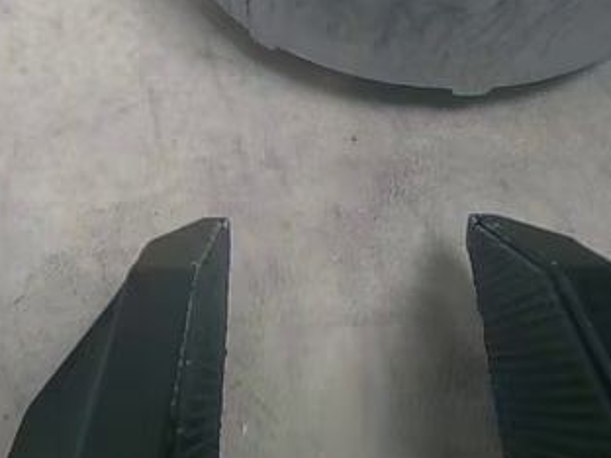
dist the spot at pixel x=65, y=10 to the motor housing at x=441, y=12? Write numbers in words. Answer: Three inches
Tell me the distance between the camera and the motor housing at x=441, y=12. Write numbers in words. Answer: Four inches
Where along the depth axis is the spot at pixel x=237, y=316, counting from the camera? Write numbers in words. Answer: Four inches
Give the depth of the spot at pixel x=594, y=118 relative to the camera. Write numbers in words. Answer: Five inches
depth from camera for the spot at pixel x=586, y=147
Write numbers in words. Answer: Five inches
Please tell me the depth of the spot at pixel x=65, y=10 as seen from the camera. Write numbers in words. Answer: Five inches
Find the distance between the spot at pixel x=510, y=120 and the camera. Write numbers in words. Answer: Five inches
